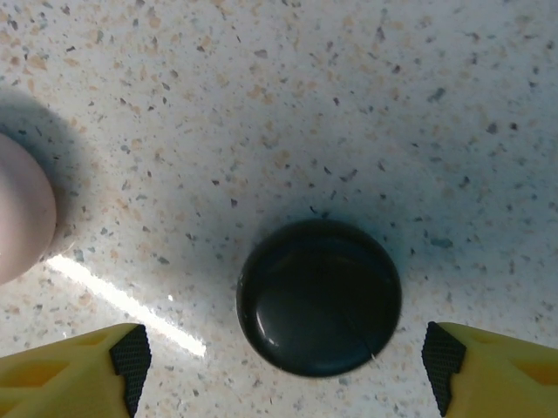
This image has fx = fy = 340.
(1) Could a parallel gripper set to 1.3 inches close around the black case? Return a boolean.
Solution: False
(2) Please report the distance between the lens and the black case. No need to be exact.
Solution: 4 inches.
